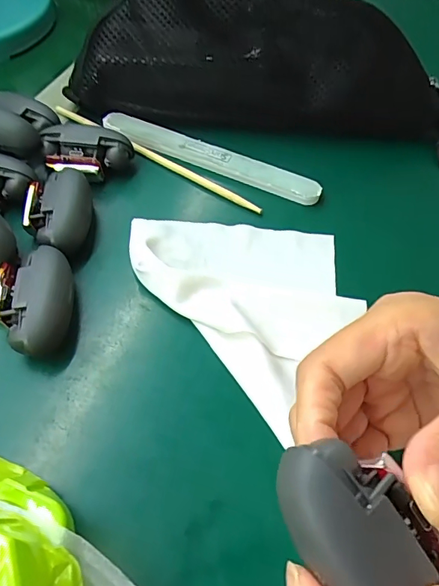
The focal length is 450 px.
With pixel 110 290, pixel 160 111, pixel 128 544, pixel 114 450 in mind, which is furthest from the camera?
pixel 160 111

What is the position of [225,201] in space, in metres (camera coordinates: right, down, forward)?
(0.004, -0.064, 0.314)

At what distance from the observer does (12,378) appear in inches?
9.16

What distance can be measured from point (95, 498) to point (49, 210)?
161mm

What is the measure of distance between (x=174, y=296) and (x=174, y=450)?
8.5 cm

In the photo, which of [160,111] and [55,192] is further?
[160,111]

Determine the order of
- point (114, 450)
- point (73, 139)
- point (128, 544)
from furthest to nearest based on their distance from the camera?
point (73, 139) > point (114, 450) > point (128, 544)

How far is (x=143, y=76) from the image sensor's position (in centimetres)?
32.5

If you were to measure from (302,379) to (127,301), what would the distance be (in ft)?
0.442

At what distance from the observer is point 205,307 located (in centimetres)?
25.4

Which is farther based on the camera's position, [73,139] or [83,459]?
[73,139]

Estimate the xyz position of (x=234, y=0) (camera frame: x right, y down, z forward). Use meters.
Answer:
(0.010, -0.207, 0.318)

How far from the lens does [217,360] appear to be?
241mm

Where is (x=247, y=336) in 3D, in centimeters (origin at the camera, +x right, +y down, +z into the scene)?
(1.5, 2.3, 24.0)

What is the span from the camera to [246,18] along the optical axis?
320mm

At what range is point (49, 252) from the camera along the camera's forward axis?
0.253 metres

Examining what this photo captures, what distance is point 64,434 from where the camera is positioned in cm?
21.7

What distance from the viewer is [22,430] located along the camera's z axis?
0.712 feet

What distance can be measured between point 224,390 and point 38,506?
0.098m

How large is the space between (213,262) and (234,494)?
5.26 inches

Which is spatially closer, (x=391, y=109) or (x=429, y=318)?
(x=429, y=318)

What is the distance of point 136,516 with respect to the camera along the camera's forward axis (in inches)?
7.78

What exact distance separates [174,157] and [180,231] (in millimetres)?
73
